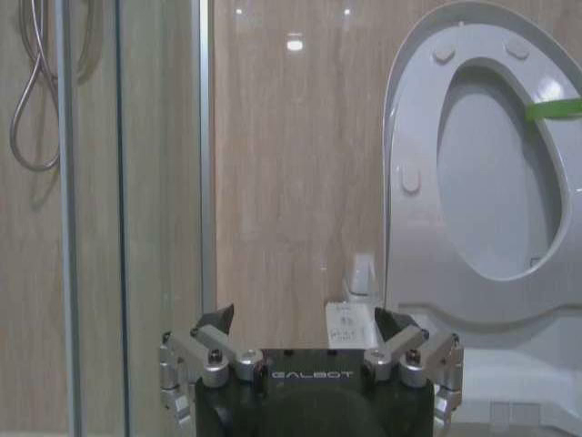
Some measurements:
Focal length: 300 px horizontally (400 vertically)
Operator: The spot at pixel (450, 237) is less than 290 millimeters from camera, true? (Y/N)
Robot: N
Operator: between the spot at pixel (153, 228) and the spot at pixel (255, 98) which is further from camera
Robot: the spot at pixel (255, 98)
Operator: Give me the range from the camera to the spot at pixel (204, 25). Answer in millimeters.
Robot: about 763 millimeters
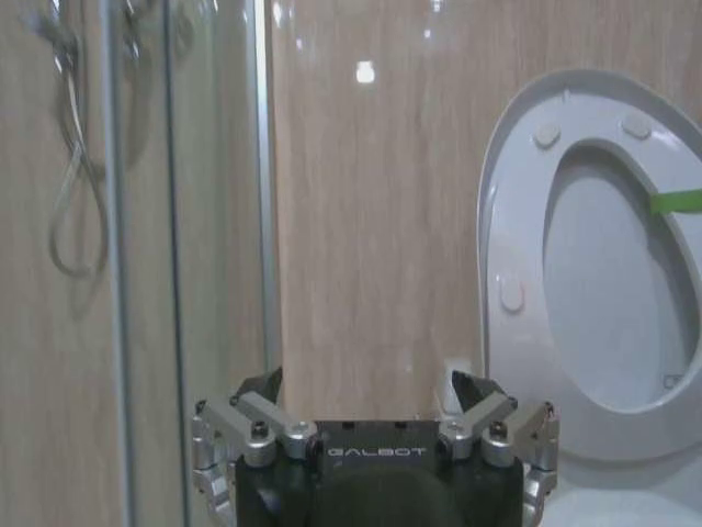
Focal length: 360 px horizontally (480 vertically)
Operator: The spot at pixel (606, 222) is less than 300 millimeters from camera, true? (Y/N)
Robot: N
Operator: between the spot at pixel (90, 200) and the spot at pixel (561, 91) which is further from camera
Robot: the spot at pixel (90, 200)
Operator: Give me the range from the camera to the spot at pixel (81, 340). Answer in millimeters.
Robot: about 882 millimeters
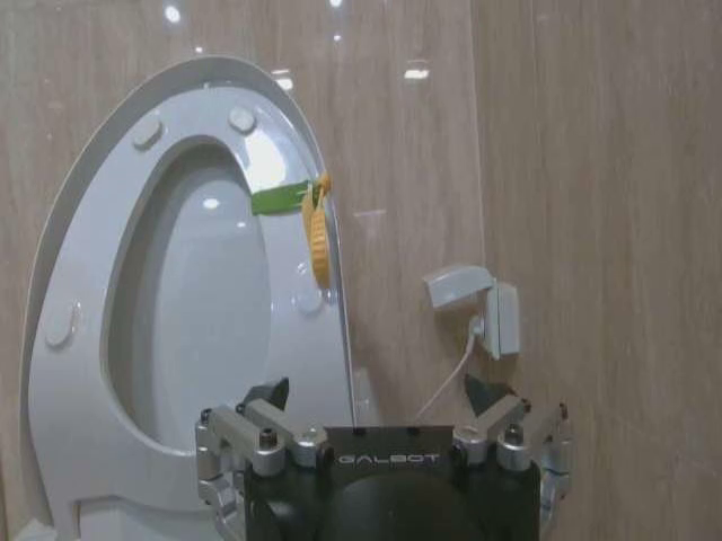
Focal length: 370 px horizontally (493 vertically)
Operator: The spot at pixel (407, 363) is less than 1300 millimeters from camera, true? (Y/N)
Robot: Y
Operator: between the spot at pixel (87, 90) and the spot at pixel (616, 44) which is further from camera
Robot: the spot at pixel (87, 90)
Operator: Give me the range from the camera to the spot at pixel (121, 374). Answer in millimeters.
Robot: about 433 millimeters
